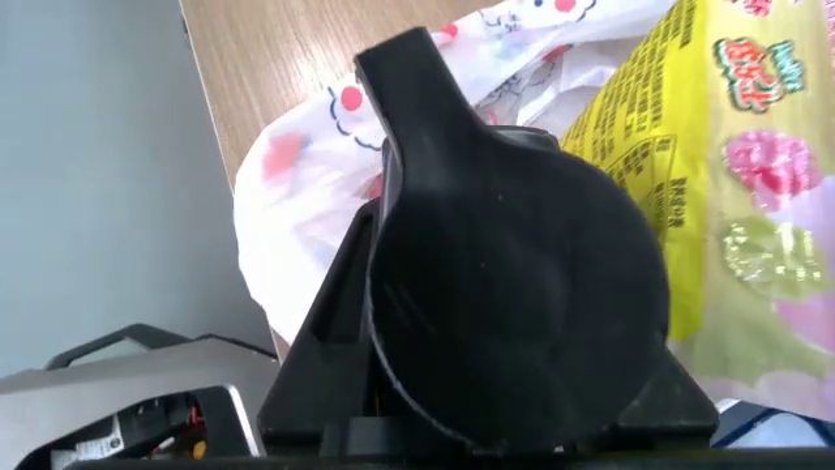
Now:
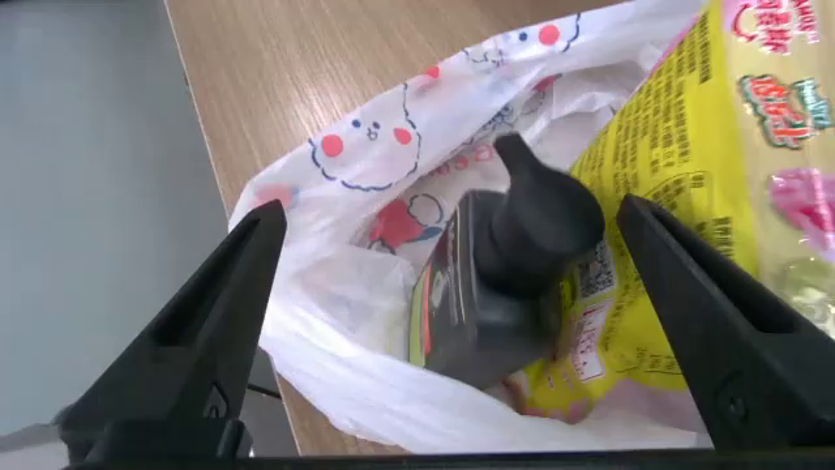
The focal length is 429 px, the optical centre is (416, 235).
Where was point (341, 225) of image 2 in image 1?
[346, 182]
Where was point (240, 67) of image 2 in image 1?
[241, 15]
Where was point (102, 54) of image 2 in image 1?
out of view
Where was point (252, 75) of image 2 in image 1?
[254, 25]
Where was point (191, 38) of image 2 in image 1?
out of view
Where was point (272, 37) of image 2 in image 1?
out of view
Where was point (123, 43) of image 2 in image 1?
out of view
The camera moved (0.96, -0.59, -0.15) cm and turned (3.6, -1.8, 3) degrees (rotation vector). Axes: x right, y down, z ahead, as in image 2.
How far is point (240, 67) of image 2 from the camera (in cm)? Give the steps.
Same point in image 1: (241, 15)
Lens distortion: small
Without the rotation = (241, 15) rotated by (-3.6, 1.8, -3) degrees = (251, 59)
Parallax in x = 251 - 240 = 11 px
Pixels from centre = 251 - 416 = -165 px
Depth = (focal length · move right - pixels from centre · move ahead) / parallax = (429 · 0.96 - (-165) · (-0.15)) / 11 = (411.84 - 24.75) / 11 = 387.09 / 11 = 35.2 cm
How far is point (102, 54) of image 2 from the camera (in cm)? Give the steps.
Same point in image 1: out of view, so can't triangulate
Depth ≈ 132.5 cm
